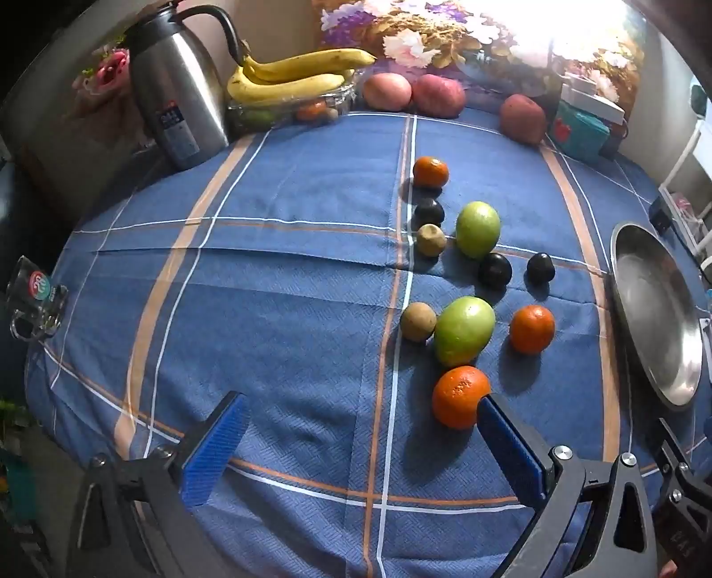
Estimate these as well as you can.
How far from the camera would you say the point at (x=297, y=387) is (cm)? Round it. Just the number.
18
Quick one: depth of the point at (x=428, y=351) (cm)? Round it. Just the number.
19
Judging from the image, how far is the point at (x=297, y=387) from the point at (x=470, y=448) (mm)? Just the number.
127
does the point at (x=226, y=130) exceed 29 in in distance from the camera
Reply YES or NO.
NO
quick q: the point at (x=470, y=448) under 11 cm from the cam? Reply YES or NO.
NO
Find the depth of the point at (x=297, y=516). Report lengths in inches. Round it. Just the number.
6
